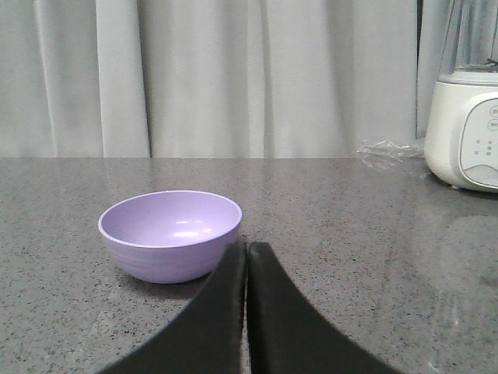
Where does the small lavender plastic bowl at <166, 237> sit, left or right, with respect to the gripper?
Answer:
Left!
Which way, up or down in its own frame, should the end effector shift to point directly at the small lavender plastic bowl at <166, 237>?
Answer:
Move down.
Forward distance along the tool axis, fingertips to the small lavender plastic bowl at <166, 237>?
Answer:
26.2 cm along the approach axis.
